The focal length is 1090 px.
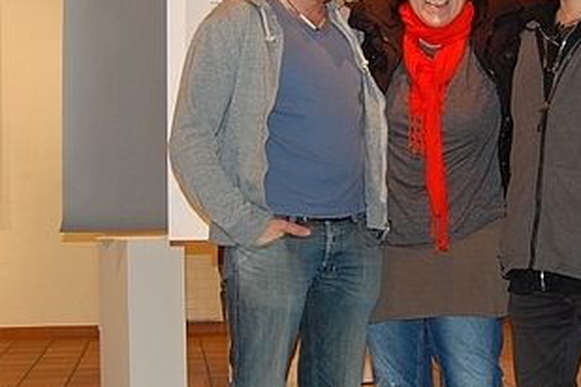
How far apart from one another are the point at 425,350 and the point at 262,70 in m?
0.79

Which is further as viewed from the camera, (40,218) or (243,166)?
(40,218)

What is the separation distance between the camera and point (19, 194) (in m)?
7.60

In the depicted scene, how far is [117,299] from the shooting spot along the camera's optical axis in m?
4.39

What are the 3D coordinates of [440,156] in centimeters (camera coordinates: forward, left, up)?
(248, -35, 8)

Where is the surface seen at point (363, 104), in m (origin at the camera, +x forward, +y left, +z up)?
(2.47, -0.17, 0.20)

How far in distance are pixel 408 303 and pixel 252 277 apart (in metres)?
0.39

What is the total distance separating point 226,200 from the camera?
230 cm

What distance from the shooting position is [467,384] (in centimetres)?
251

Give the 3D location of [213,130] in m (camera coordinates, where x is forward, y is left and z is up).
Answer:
(2.36, 0.16, 0.14)

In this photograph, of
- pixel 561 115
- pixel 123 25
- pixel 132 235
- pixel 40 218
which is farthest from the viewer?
pixel 40 218

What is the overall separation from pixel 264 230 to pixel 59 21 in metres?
5.61

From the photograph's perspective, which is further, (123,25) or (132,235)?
(132,235)

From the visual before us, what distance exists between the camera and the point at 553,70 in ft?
7.76

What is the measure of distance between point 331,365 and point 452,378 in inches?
11.4

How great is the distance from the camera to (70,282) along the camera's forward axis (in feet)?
24.9

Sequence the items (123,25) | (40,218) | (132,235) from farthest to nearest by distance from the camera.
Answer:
(40,218) → (132,235) → (123,25)

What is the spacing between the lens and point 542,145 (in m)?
2.35

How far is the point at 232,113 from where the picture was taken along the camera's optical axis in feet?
7.79

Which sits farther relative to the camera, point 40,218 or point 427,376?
point 40,218

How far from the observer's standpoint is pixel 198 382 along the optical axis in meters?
5.84

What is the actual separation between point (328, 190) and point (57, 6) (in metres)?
5.62

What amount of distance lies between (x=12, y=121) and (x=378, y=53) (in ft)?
17.9
